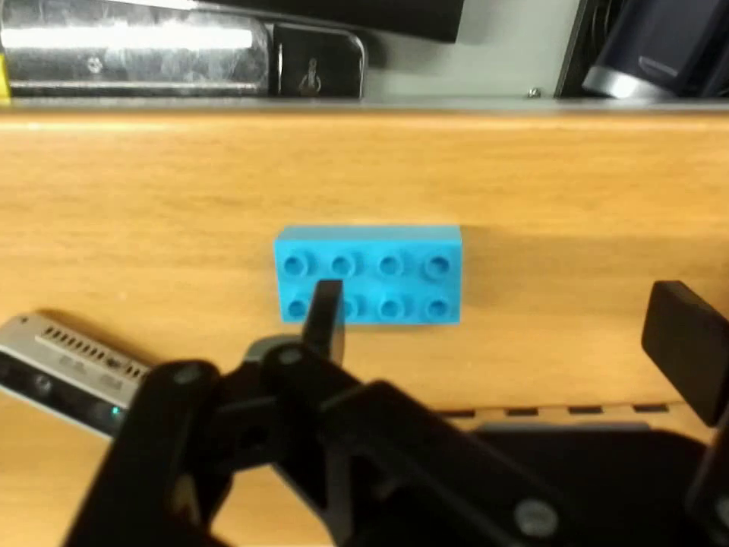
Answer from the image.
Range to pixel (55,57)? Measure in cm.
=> In camera coordinates, pixel (55,57) has a depth of 31.0 cm.
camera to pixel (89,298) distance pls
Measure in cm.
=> From where the picture was taken, pixel (89,298) is about 22.1 cm away.
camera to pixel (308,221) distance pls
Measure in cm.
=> Looking through the camera, pixel (308,221) is about 20.1 cm away.
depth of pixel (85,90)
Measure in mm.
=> From the lens, pixel (85,90) is about 313 mm away.
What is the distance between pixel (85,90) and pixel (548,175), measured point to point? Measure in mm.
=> Measured in 3D, the distance from pixel (85,90) to pixel (548,175) is 257 mm.
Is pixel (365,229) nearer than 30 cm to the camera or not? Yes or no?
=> Yes
